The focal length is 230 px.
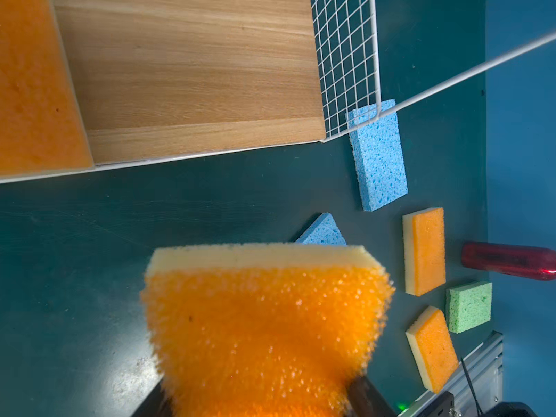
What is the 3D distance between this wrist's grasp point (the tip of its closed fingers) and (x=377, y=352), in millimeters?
333

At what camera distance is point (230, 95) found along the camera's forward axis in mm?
216

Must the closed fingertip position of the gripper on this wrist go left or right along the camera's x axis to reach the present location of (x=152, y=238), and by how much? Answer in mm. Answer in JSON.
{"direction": "left", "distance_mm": 103}

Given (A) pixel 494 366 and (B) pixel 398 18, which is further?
(A) pixel 494 366

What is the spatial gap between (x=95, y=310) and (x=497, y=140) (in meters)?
0.653

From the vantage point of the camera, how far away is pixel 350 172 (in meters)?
0.308

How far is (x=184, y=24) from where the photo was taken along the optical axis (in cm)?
19.7

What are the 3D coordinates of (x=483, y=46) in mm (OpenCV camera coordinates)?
(353, -258, 455)

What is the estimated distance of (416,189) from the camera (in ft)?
1.237

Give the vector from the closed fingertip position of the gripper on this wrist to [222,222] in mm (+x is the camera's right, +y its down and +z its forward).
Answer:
(-48, -44, 138)

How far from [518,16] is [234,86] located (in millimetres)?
505

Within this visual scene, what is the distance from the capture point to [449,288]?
43.0cm

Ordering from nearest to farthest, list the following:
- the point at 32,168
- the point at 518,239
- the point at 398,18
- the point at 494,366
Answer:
the point at 32,168, the point at 398,18, the point at 518,239, the point at 494,366

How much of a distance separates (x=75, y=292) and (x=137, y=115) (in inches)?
5.42

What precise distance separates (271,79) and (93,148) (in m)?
0.164

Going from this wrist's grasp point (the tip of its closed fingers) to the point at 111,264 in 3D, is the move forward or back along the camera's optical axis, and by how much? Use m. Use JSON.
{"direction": "forward", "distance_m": 0.092}

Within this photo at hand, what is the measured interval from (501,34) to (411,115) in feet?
0.795

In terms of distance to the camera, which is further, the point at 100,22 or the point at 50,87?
the point at 100,22

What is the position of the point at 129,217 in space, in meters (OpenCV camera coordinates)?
(-0.124, 0.007, 0.188)

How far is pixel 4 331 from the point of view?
0.486 feet

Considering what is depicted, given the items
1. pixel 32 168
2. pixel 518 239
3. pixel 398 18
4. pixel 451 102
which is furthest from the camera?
pixel 518 239

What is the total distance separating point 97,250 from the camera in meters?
0.177

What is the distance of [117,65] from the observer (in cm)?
17.3

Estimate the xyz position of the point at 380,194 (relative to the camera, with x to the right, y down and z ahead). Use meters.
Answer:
(0.132, -0.015, 0.316)

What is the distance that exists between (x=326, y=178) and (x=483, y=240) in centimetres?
41.8

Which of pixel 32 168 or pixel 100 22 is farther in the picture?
pixel 100 22

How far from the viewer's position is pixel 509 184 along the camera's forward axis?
1.542 feet
